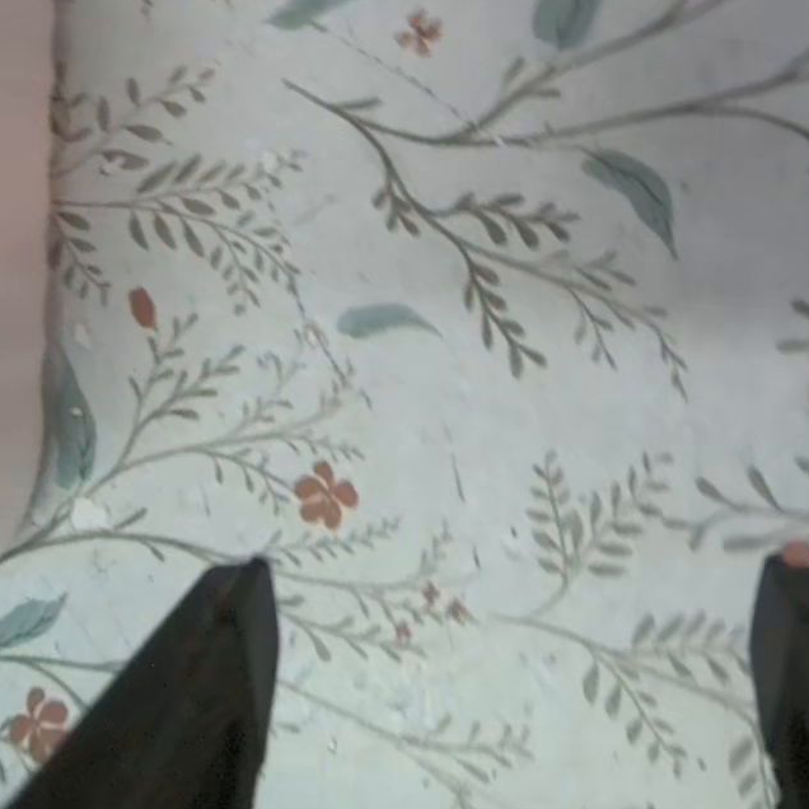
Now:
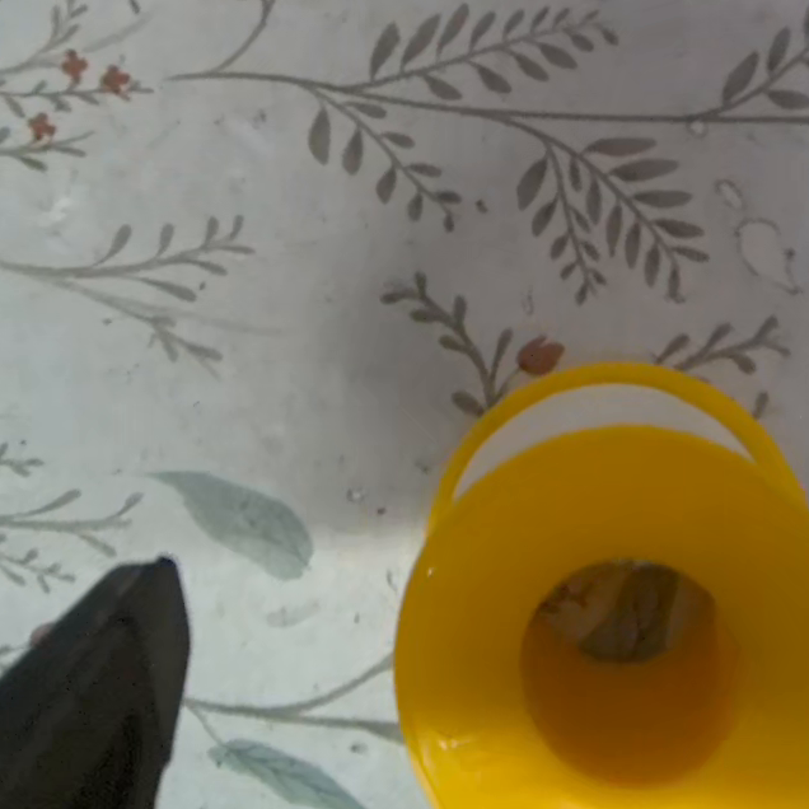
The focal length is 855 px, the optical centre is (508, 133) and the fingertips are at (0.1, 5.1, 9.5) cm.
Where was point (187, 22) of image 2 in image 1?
[510, 580]
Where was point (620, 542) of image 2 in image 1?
out of view
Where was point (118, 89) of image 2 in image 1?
[457, 616]
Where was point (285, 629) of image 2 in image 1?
out of view
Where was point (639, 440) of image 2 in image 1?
out of view
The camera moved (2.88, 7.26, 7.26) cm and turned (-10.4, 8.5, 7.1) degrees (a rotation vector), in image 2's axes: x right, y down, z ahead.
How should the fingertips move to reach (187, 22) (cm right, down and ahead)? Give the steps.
Match in image 1: (510, 580)
Lens distortion: small, but non-square pixels can throw off triangulation
Depth by eye ≈ 12.7 cm
Right of the camera ≈ -4.8 cm
Down from the camera ≈ -1.5 cm
From the fingertips = (right, down, depth) − fingertips = (-4.8, -1.5, 12.7) − (0.1, 5.1, 9.5) = (-4.9, -6.6, 3.2) cm
If I closed now, would that point be between the fingertips? no
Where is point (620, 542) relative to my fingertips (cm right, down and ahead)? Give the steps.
Match in image 1: out of view, so can't triangulate
Depth by eye ≈ 9.7 cm
Right of the camera ≈ 1.3 cm
Down from the camera ≈ 4.3 cm
From the fingertips = (right, down, depth) − fingertips = (1.3, 4.3, 9.7) − (0.1, 5.1, 9.5) = (1.2, -0.8, 0.2) cm
If I closed now, would that point be between the fingertips? maybe
